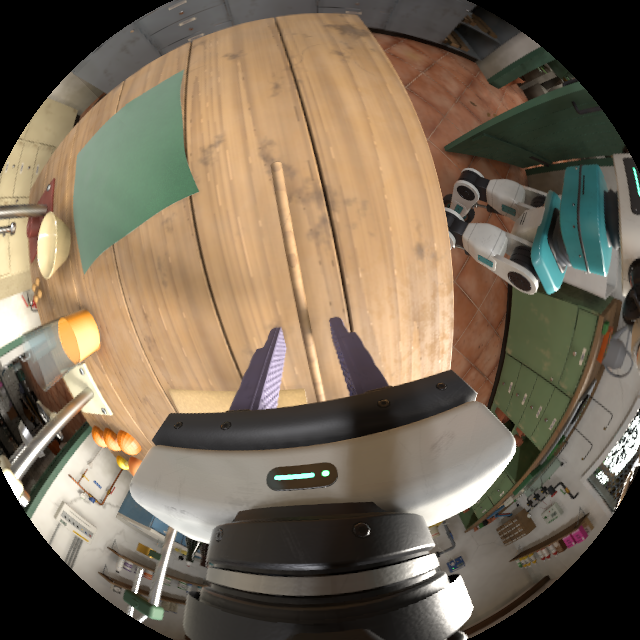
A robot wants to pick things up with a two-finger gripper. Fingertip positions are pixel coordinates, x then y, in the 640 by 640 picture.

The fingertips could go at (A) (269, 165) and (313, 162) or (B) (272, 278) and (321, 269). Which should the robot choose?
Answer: B

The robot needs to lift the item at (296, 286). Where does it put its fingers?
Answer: [[284, 290], [315, 285]]

